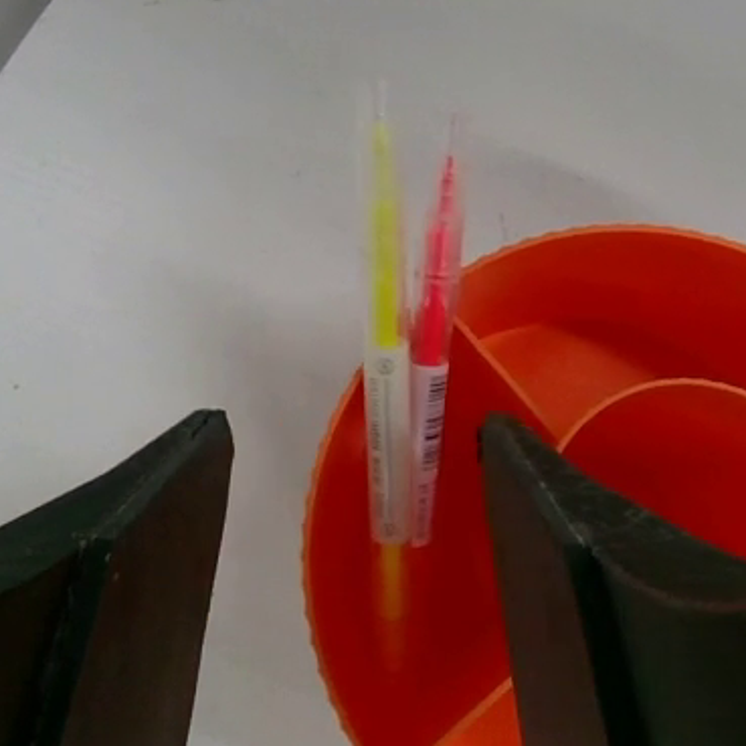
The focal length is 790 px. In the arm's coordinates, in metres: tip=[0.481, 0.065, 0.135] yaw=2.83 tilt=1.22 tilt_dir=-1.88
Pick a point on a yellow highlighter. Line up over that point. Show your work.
Yellow highlighter: pixel (387, 364)
Spot straight below the gripper: (358, 450)
Error right in the picture ~ 0.005 m
Error up in the picture ~ 0.016 m
Picture right, in the arm's axes = (cos(yaw), sin(yaw)) = (cos(2.83), sin(2.83)) = (-0.952, 0.307)
Picture up, in the arm's axes = (-sin(yaw), cos(yaw)) = (-0.307, -0.952)
Move = error right * picture right + error up * picture up = 0.005 * (-0.952, 0.307) + 0.016 * (-0.307, -0.952) = (-0.010, -0.014) m
New position = tip + move = (0.481, 0.065) + (-0.010, -0.014) = (0.471, 0.051) m
Distance to move = sqrt((-0.010)**2 + (-0.014)**2) = 0.017 m
Lined up to begin with (within 0.02 m)? 0.017 < 0.02, so yes
